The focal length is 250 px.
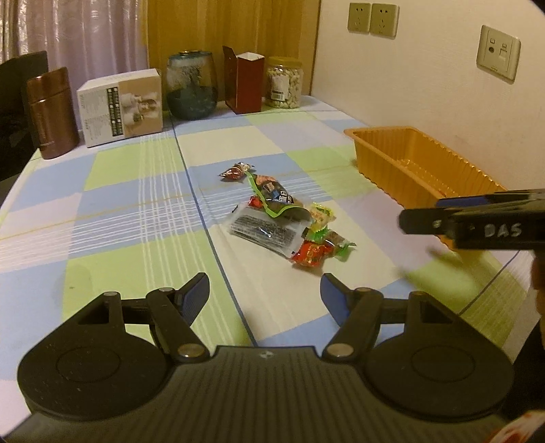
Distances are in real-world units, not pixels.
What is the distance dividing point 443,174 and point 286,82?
43.5 centimetres

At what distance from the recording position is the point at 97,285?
0.211 m

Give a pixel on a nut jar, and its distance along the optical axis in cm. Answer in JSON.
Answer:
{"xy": [284, 83], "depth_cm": 59.3}

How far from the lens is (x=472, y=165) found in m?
0.339

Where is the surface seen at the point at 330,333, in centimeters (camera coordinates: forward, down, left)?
(19.5, 10.0, -5.5)

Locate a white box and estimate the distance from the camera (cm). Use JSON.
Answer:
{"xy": [121, 105], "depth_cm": 42.6}

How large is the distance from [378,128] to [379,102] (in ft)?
0.645

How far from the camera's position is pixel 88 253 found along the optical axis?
241mm

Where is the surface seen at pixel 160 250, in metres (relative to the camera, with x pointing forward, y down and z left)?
(0.257, 0.038, 0.113)

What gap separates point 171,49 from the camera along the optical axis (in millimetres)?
516

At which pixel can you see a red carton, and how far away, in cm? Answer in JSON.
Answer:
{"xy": [246, 83], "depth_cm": 54.0}

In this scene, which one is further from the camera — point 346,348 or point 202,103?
point 202,103

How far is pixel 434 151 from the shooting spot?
0.403 m

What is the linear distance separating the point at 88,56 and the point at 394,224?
0.756 meters

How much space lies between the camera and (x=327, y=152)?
0.451 metres

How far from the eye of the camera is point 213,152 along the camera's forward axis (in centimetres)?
43.3

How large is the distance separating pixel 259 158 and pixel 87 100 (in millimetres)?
376

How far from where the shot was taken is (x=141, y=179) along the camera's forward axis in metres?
0.362

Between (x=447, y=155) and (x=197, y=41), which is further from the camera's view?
(x=197, y=41)

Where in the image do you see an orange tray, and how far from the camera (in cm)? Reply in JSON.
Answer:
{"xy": [402, 173], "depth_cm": 30.0}

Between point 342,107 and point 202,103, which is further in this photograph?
point 342,107

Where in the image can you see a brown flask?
(49, 112)

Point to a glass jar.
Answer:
[192, 90]
